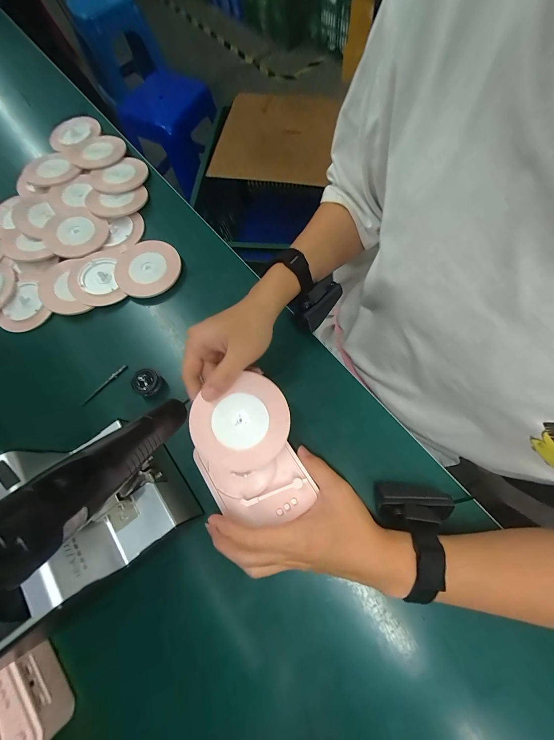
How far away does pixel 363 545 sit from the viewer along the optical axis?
267mm

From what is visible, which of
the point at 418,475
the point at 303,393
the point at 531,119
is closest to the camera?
the point at 531,119

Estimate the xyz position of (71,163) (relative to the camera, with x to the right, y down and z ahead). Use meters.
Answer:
(-0.367, -0.368, 0.512)

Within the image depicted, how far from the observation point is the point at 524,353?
7.74 inches

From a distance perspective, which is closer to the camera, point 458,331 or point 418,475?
point 458,331

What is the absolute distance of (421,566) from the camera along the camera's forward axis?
0.838 feet

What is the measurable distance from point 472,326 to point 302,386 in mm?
210

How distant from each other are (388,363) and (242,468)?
22.3cm

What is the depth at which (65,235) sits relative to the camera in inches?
18.29

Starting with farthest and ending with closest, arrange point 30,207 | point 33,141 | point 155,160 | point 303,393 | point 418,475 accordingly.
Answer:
point 155,160
point 33,141
point 30,207
point 303,393
point 418,475

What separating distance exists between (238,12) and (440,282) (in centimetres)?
259.4

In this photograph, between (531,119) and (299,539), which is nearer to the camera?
(531,119)

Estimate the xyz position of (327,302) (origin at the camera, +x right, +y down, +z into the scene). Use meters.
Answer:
(0.062, -0.082, 0.350)

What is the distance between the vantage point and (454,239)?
20.1 cm

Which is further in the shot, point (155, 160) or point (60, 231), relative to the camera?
point (155, 160)

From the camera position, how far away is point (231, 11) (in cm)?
174.1

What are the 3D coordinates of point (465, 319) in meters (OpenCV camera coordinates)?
(0.148, -0.040, 0.226)

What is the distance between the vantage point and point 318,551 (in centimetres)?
26.0

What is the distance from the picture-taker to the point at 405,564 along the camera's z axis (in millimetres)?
262

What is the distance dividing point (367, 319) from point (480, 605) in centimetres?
30.8

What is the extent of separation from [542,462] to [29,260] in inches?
27.25

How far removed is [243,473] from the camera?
0.308 metres

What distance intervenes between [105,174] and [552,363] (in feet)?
2.195
